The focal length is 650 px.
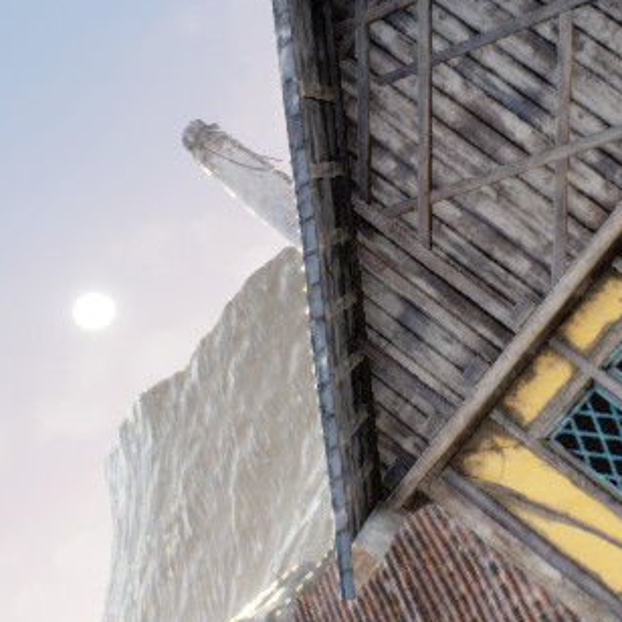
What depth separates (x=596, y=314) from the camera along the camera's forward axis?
15.4 feet

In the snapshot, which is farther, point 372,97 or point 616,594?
point 616,594

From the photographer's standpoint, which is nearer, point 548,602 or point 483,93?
point 483,93

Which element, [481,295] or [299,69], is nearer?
[299,69]

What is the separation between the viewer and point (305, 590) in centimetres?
1275

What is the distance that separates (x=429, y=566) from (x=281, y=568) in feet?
170

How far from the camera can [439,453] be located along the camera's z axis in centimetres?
516

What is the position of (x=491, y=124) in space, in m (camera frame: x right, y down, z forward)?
(1.32, -1.37, 4.46)

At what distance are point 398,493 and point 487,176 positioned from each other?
268 centimetres

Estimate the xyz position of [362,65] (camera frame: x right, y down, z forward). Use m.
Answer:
(0.40, -1.85, 4.72)

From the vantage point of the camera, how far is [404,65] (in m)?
4.62

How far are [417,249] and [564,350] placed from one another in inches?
55.3

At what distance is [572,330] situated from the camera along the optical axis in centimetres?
480

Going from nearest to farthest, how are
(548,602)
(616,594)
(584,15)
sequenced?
(584,15)
(616,594)
(548,602)

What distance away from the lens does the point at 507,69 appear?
432 cm

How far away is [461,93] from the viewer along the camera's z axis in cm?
450

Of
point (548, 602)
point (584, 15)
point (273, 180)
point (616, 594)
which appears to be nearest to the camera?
point (584, 15)

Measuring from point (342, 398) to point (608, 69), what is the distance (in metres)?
3.03

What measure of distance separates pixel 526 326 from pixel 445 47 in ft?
7.02

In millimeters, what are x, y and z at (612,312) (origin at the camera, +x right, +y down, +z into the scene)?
(2320, 8, 4639)

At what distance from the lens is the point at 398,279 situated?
4988mm

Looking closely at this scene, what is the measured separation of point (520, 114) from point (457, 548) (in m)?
7.80

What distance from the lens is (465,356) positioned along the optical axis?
4.94 metres
